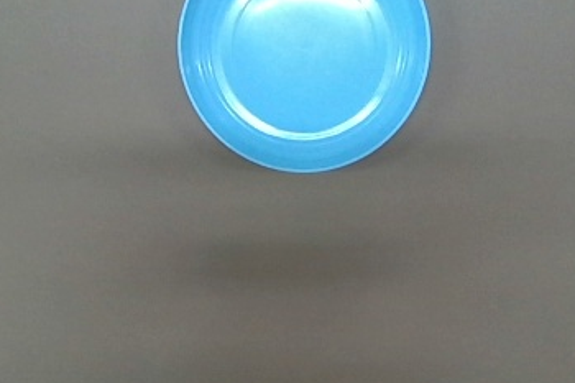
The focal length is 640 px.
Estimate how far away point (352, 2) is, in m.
0.507
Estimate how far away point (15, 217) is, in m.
0.560
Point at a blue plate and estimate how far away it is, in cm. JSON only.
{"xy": [304, 28], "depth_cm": 51.3}
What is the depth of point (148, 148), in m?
0.542
